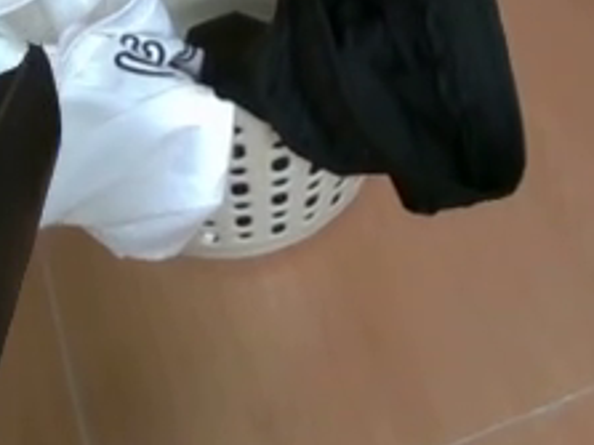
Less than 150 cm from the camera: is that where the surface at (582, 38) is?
Yes
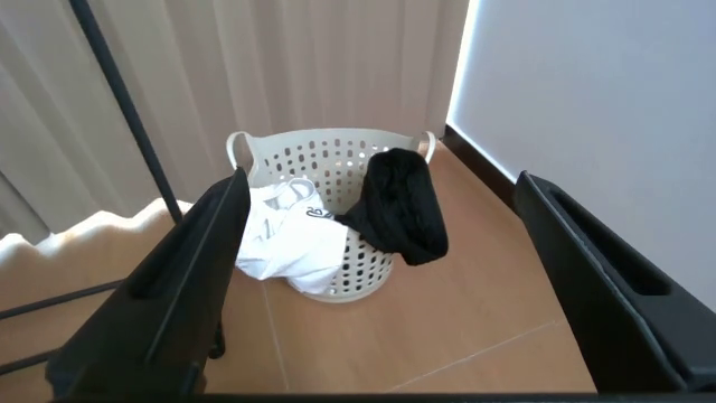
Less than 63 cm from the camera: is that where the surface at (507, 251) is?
No
